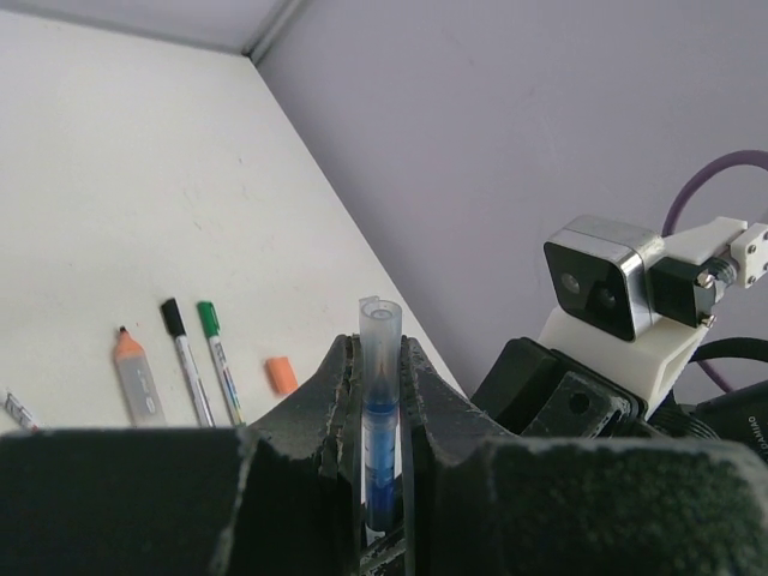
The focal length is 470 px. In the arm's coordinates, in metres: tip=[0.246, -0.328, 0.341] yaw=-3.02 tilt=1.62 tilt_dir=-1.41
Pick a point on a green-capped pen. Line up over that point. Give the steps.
Green-capped pen: pixel (209, 318)
Where the gripper would land: (58, 547)
Offset right in the image ≈ 0.041 m
Offset up in the image ≈ 0.221 m
Image right, in the arm's axes = (cos(yaw), sin(yaw)) = (cos(-3.02), sin(-3.02)) = (-0.993, -0.121)
Image up, in the arm's axes = (-sin(yaw), cos(yaw)) = (0.121, -0.993)
Move = offset right × image right + offset up × image up = 0.041 × (-0.993, -0.121) + 0.221 × (0.121, -0.993) = (-0.014, -0.224) m
Target = tip + move = (0.246, -0.328) + (-0.014, -0.224) = (0.232, -0.552) m
Length of the move = √((-0.014)² + (-0.224)²) = 0.224 m
Already lined up (within 0.02 m)? 0.224 ≥ 0.02, so no
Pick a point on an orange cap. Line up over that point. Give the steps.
Orange cap: pixel (281, 372)
Where the gripper would land: (58, 547)
Offset right in the image ≈ 0.132 m
Offset up in the image ≈ 0.194 m
Image right, in the arm's axes = (cos(yaw), sin(yaw)) = (cos(-3.02), sin(-3.02)) = (-0.993, -0.121)
Image up, in the arm's axes = (-sin(yaw), cos(yaw)) = (0.121, -0.993)
Move = offset right × image right + offset up × image up = 0.132 × (-0.993, -0.121) + 0.194 × (0.121, -0.993) = (-0.108, -0.209) m
Target = tip + move = (0.246, -0.328) + (-0.108, -0.209) = (0.138, -0.537) m
Length of the move = √((-0.108)² + (-0.209)²) = 0.235 m
Already lined up (within 0.02 m)? 0.235 ≥ 0.02, so no
